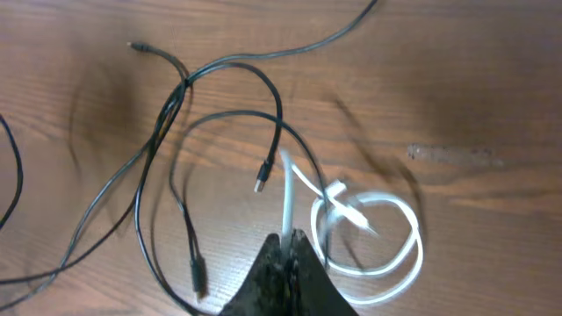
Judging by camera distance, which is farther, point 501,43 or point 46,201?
point 46,201

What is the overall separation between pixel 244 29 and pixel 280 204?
220mm

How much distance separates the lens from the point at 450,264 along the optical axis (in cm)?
25.6

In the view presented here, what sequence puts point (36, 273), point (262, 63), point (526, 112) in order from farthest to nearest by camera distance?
1. point (36, 273)
2. point (262, 63)
3. point (526, 112)

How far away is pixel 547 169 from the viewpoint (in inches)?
9.82

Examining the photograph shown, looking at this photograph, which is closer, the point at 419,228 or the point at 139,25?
the point at 419,228

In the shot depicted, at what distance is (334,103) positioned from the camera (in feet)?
1.01

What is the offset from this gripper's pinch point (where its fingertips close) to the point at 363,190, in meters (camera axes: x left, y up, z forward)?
(-0.085, 0.001, 0.191)

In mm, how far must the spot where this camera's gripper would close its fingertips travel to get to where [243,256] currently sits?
225

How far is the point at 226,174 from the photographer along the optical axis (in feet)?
1.07

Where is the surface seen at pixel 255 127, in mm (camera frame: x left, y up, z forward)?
(26, 33, 327)

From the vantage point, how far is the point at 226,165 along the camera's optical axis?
32.8 cm

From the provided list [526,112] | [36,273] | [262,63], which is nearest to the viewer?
[526,112]

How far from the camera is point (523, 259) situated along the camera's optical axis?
24.3cm

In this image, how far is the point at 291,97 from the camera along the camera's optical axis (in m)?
0.32

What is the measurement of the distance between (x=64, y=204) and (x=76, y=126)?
108mm

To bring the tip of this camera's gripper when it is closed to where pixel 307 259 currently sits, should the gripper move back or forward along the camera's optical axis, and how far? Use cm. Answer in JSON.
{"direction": "back", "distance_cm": 1.8}

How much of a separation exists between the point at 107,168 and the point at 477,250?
424 mm

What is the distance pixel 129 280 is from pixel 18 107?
327mm

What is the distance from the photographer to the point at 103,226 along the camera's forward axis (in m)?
0.36

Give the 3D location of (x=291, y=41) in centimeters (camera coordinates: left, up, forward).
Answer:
(-1.5, 13.5, 33.4)

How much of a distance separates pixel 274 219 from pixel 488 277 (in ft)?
0.66

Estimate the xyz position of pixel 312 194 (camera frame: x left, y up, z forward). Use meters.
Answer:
(-0.035, -0.039, 0.298)

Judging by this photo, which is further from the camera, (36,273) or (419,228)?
(36,273)

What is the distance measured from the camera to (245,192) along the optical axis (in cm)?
31.7

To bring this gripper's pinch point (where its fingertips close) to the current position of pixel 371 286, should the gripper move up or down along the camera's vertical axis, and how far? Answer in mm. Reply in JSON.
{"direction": "down", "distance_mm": 88}

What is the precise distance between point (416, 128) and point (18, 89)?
1.861 feet
